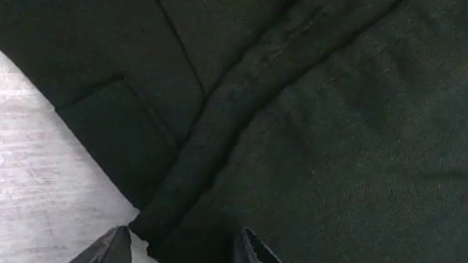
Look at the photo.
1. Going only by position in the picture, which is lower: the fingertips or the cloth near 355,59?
the fingertips
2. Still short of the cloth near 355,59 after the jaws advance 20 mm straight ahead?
yes
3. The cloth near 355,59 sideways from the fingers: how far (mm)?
51 right
